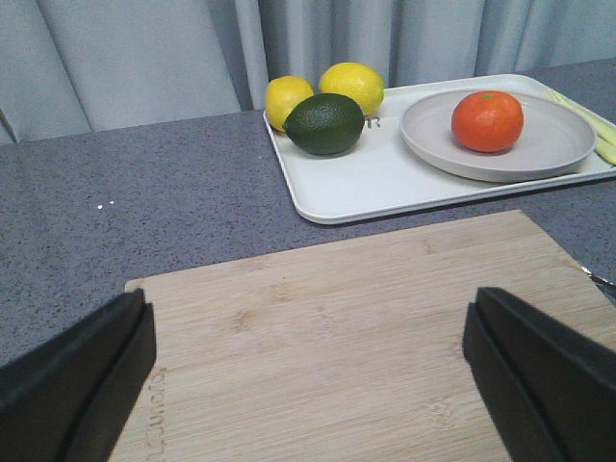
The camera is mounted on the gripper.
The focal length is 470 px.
(1) Can you tell me which is farther away, the spot at pixel (233, 71) or the spot at pixel (397, 219)?
Solution: the spot at pixel (233, 71)
(2) whats closer to the camera the spot at pixel (28, 449) or the spot at pixel (181, 140)
Solution: the spot at pixel (28, 449)
(3) Which sits closer to the camera, the spot at pixel (263, 239) or the cutting board at (337, 319), in this frame?
Solution: the cutting board at (337, 319)
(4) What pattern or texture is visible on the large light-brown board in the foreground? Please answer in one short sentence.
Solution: The board has a fine, streaky wood grain.
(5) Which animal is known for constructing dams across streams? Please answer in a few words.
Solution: The beaver.
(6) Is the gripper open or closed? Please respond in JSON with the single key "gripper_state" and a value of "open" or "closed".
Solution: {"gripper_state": "open"}
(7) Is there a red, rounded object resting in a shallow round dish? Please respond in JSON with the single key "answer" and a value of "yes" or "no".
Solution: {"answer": "yes"}
